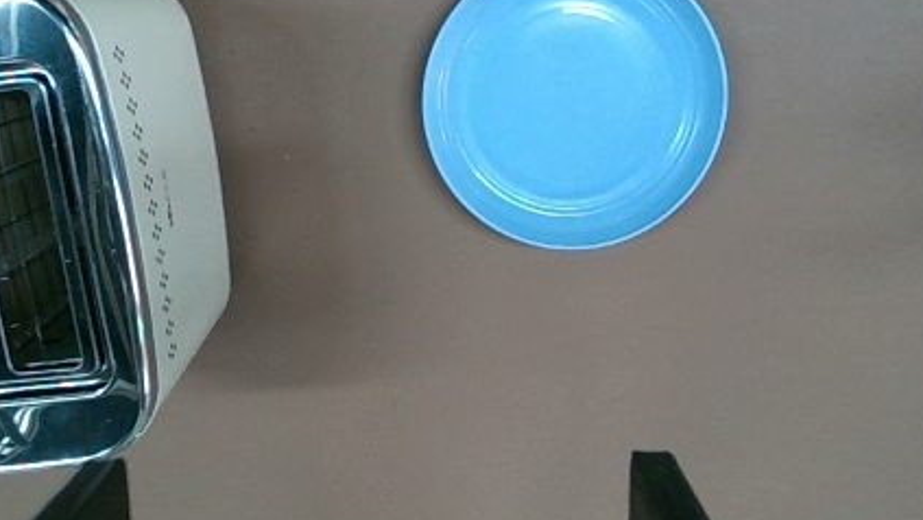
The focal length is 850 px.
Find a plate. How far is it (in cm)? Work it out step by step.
Pixel: (574, 84)
Opposite edges: (424, 98), (727, 98)
Apparent size = 727 - 424 = 303 px
Actual size: about 19.9 cm
Depth = focal length * actual size / apparent size = 850 * 19.9 / 303 = 55.8 cm
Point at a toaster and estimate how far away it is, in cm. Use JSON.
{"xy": [51, 84], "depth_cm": 38.5}
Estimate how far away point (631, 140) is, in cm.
56.7
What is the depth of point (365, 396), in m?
0.613
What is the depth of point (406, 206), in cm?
58.5
